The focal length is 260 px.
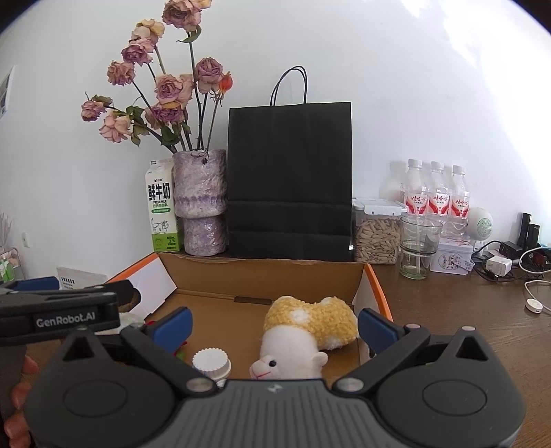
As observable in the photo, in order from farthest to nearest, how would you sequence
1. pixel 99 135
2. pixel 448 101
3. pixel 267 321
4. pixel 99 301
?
1. pixel 99 135
2. pixel 448 101
3. pixel 267 321
4. pixel 99 301

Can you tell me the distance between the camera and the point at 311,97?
519 millimetres

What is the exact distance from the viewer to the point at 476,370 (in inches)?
1.96

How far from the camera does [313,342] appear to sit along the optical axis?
227 mm

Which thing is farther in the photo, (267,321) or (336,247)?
(336,247)

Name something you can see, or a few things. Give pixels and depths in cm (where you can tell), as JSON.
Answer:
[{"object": "seed jar", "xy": [377, 234], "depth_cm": 48.7}, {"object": "yellow-and-white plush lamb", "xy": [303, 331], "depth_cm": 23.6}, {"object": "glass", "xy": [418, 248]}, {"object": "white screw-cap bottle", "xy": [211, 362], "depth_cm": 23.9}]

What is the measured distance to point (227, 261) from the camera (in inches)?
14.66

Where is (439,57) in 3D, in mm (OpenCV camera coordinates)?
(415, -484, 408)

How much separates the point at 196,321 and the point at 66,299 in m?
0.235

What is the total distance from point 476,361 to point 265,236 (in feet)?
1.599

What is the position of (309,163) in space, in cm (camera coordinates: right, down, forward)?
(6.3, -16.4, 47.1)

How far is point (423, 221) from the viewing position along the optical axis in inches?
18.12

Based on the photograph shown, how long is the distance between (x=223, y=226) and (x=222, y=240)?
0.111 ft

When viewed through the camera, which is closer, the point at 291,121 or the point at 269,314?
the point at 269,314

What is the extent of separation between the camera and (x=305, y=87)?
47.9cm

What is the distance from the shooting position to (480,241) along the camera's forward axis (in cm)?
48.9

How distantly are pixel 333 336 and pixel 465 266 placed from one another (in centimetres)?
38.7

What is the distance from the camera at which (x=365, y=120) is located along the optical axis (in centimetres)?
51.4
